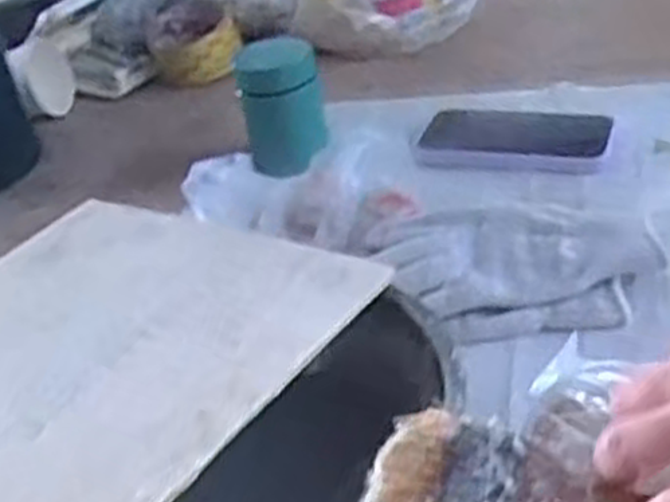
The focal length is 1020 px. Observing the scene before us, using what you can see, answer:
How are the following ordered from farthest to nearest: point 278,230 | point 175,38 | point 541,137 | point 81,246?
1. point 175,38
2. point 541,137
3. point 278,230
4. point 81,246

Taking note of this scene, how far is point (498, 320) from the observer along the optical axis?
59.7cm

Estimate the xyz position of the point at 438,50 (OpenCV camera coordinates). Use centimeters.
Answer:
(10.0, -19.5, 97.8)

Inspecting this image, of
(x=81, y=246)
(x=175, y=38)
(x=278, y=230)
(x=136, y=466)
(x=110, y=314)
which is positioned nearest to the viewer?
(x=136, y=466)

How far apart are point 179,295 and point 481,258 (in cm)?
19.0

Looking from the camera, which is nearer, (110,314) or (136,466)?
(136,466)

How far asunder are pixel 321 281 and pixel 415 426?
0.418ft

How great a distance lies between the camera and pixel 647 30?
0.965 meters

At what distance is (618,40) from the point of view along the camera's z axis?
96.2 centimetres

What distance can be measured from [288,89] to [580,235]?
0.897 ft

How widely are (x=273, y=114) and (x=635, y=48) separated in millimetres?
379

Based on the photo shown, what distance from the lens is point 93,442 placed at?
460mm

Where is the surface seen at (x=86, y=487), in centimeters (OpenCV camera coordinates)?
(-10.2, 9.8, 43.7)

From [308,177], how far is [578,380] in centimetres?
27.4

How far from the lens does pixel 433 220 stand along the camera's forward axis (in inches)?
26.34

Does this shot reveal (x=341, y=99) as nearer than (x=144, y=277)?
No

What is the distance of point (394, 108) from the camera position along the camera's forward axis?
0.882 metres

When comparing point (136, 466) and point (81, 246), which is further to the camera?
point (81, 246)

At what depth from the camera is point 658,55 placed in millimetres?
928

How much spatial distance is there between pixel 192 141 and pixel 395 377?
42.4cm

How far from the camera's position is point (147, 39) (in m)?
1.031

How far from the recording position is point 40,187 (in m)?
0.887

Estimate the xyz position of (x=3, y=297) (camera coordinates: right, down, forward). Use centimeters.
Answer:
(-17.9, 2.5, 57.4)
